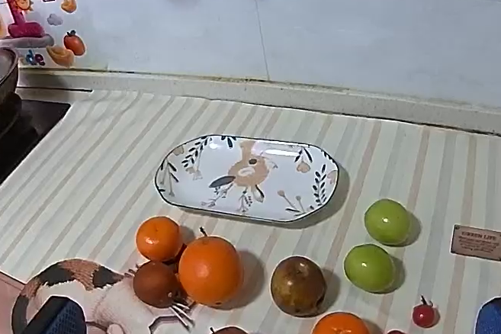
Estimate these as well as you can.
So how far away from us is the plate in this picture?
approx. 29 inches
How far is the brown fruit near (298, 282) from where the picture was taken?
approx. 20 inches
1 inch wide hole, the brown fruit near (298, 282) pass or not
Return a boolean.
false
